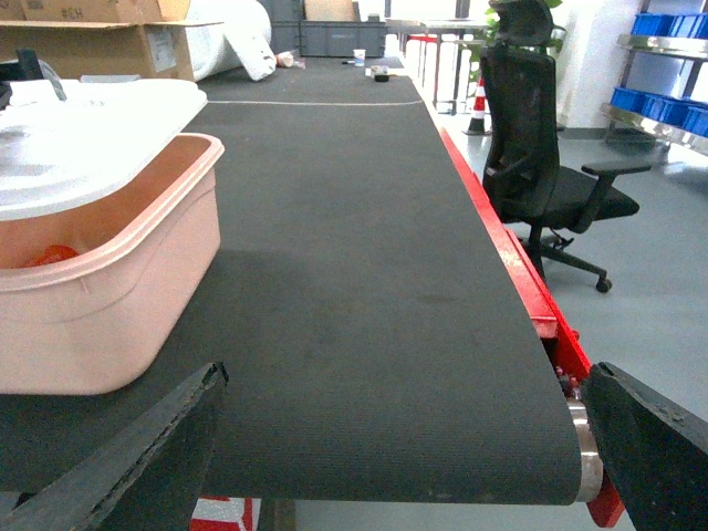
After going 33 centimetres forward, am I still short of the box at <86, 320>? Reply YES or NO.
Answer:
NO.
The lid at <55, 172> is on the left or the right of the end effector?
Answer:
To center on the lid at <55, 172>, the arm must translate left.
How far should the hand move laterally to line up with the box at <86, 320> (centimeters)?
Answer:
Taken left-right from the claw, the box at <86, 320> is located 20.9 centimetres to the left.
What distance is the lid at <55, 172> from the camera at (centimeters)?
Answer:
The lid at <55, 172> sits 28.7 centimetres from the camera.
